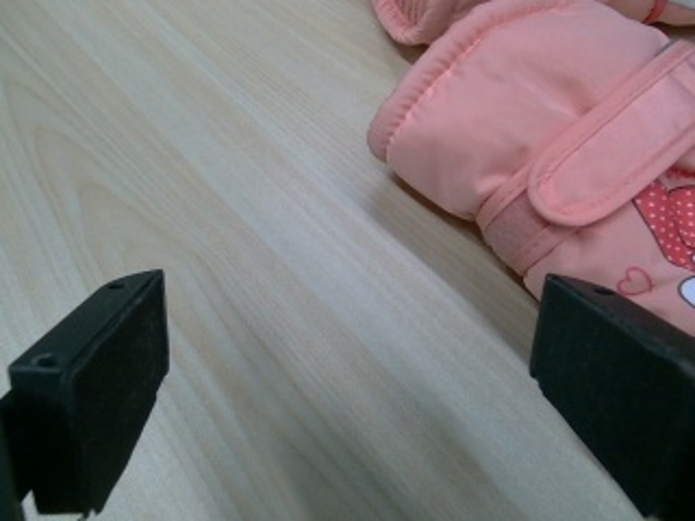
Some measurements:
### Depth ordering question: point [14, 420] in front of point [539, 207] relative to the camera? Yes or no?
yes

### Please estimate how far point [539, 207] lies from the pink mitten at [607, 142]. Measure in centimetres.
2 centimetres

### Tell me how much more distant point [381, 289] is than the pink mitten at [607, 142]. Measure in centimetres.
3 centimetres

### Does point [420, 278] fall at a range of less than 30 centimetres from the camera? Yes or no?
yes

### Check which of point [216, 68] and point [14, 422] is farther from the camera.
point [216, 68]

